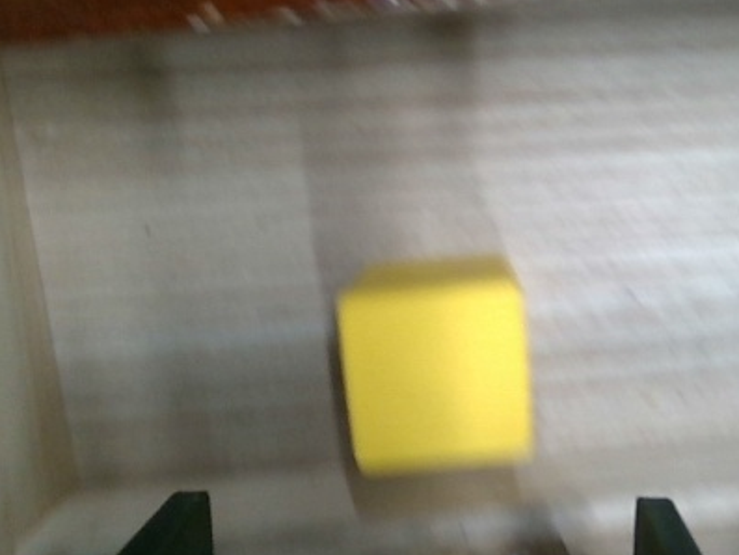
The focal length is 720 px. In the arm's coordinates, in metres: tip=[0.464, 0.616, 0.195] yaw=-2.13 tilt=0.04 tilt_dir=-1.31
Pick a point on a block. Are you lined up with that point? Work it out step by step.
Block: pixel (436, 362)
Going straight down, the gripper lands at: (434, 456)
Error right in the picture ≈ 0.001 m
Error up in the picture ≈ 0.028 m
Picture right, in the arm's axes = (cos(yaw), sin(yaw)) = (cos(-2.13), sin(-2.13)) = (-0.531, -0.848)
Picture up, in the arm's axes = (-sin(yaw), cos(yaw)) = (0.848, -0.531)
Move = error right · picture right + error up · picture up = 0.001 · (-0.531, -0.848) + 0.028 · (0.848, -0.531) = (0.023, -0.016) m
New position = tip + move = (0.464, 0.616) + (0.023, -0.016) = (0.487, 0.600) m
Distance to move = √(0.023² + (-0.016)²) = 0.028 m
Lined up (within 0.02 m)? 0.028 ≥ 0.02, so no
